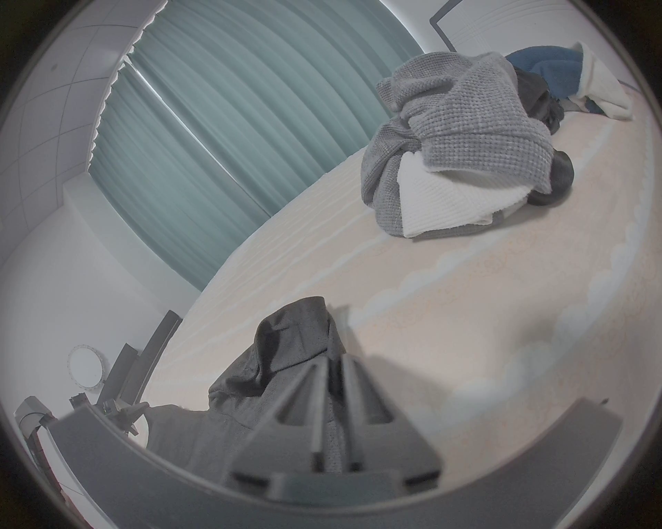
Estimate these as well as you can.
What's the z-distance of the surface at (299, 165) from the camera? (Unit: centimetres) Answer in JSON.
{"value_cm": 119.2}
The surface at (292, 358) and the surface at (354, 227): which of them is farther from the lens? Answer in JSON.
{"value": "surface at (354, 227)"}
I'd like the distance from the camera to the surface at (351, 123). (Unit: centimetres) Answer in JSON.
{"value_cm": 100.8}
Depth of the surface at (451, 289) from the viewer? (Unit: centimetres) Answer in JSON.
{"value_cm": 9.6}
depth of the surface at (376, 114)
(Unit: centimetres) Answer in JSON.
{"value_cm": 96.7}
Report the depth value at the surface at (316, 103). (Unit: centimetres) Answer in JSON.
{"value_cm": 92.7}
